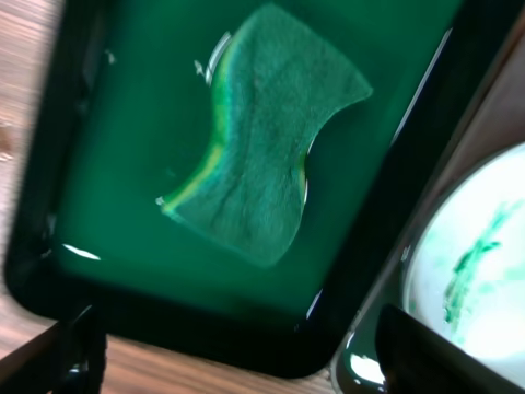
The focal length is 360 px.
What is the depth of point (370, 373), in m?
0.263
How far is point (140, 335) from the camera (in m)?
0.195
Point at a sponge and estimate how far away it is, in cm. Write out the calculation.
Pixel: (288, 81)
Edge pixels: (209, 238), (317, 35)
Apparent span = √((317 − 209)² + (238 − 35)²) = 230 px
True span ≈ 11.0 cm
Depth = focal length × true span / apparent span = 360 × 11.0 / 230 = 17.2 cm
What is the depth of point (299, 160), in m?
0.179
